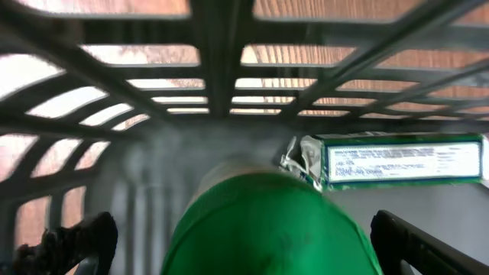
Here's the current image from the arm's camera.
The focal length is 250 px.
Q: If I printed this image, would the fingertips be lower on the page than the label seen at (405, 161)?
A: yes
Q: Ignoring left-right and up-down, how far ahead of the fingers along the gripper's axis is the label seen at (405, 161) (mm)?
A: approx. 36 mm
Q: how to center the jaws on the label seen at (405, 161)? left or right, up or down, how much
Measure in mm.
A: 82 mm right, 7 mm up
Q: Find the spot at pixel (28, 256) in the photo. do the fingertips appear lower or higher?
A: higher
